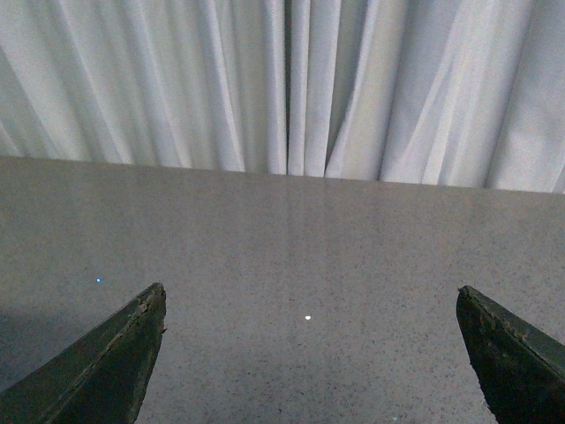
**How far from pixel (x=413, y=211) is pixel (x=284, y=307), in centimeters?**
roughly 28.6 centimeters

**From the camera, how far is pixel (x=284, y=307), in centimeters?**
roughly 40.5 centimeters

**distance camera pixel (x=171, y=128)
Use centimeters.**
roughly 69.8 centimeters

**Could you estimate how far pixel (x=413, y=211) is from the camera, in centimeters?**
roughly 56.5 centimeters

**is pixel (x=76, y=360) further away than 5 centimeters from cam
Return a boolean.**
true

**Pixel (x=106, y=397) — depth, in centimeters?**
roughly 7.2 centimeters

